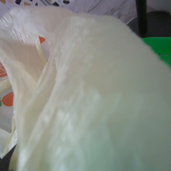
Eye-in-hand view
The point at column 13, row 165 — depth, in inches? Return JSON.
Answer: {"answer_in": 2}
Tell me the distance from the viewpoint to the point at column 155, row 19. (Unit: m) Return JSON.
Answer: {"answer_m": 0.26}
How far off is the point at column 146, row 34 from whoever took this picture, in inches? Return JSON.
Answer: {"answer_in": 10}
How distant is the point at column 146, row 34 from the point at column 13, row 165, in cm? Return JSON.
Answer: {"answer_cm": 32}
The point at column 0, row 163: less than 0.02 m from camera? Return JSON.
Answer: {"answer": false}
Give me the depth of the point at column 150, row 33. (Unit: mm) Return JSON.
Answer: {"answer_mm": 255}
